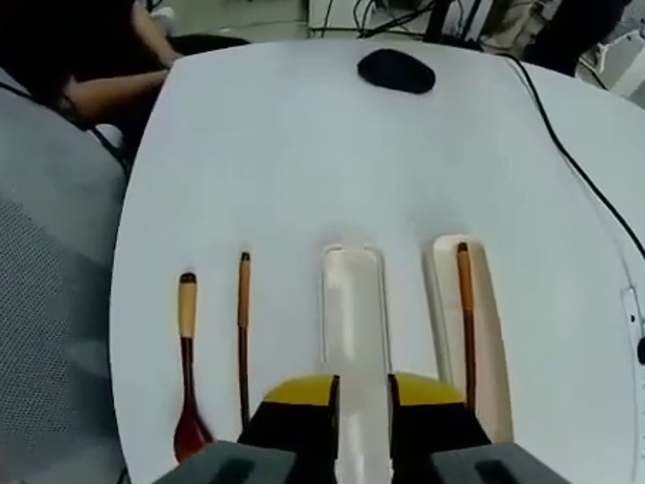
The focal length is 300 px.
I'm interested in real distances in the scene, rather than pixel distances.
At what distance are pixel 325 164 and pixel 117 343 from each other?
0.889ft

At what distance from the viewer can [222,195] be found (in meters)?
0.280

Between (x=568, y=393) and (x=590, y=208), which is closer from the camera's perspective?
(x=568, y=393)

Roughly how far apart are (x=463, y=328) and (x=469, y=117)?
0.265 meters

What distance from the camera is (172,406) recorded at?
0.671 ft

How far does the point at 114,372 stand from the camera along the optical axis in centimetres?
21.2

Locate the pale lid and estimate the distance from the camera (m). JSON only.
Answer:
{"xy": [358, 376], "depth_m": 0.217}

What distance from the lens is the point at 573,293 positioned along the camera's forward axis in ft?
0.777

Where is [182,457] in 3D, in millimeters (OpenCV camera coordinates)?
(-118, 170, 175)

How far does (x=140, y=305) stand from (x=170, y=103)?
26.5 centimetres

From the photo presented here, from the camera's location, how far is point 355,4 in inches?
59.80

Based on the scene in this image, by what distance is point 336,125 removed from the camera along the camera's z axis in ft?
1.030

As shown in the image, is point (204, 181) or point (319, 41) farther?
point (319, 41)

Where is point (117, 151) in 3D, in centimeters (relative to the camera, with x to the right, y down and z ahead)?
(-26.9, -11.4, 31.1)

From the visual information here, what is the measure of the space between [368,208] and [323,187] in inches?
1.84

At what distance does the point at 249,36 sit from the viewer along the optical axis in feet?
5.577

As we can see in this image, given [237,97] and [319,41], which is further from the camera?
[319,41]

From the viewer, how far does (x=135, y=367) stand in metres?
0.215
